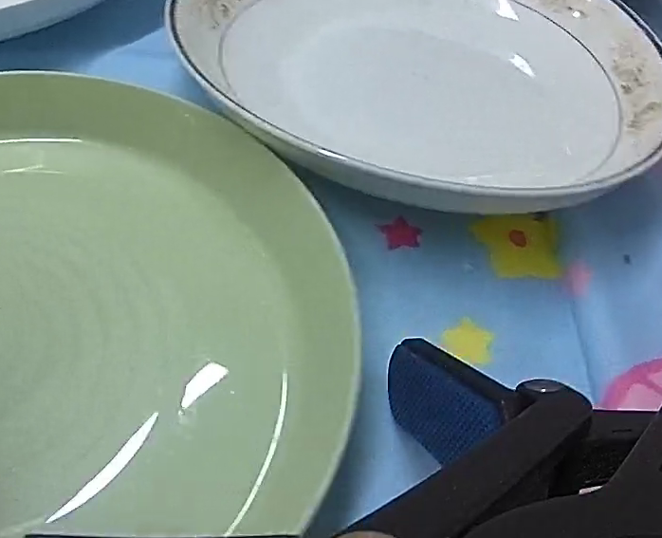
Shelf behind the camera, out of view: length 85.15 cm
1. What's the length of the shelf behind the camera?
85.15 cm
2. From where this photo was taken, how far away is the point at (281, 441)? Give it in centimeters.
13.9
3. Determine whether the point at (469, 23) or the point at (467, 139) is closer to the camera.
point at (467, 139)
4. What's the camera depth reading for the deep gold-rimmed plate at pixel (421, 59)? Give it in centimeters.
25.3
5. Tell me the distance from the viewpoint to the green plate at pixel (52, 315). Give it in centimeters.
15.9
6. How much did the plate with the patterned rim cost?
I can't tell its price from the photo.
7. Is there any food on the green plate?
No, the green plate is empty.
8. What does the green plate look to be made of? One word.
Ceramic
